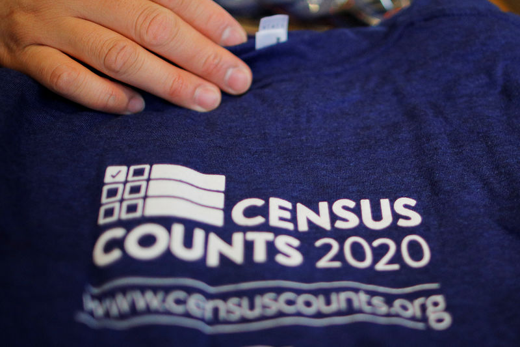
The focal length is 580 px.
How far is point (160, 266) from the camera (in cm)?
25.2
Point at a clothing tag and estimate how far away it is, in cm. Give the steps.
Pixel: (272, 30)
Edge pixels: (255, 47), (288, 15)
Size in the image = √((288 − 255)² + (47 − 15)²) = 46 px
Physical size ≈ 2.7 cm
Distance = focal length × physical size / size in the image = 580 × 2.7 / 46 = 34.0 cm
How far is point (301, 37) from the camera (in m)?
0.349
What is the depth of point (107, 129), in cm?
30.0
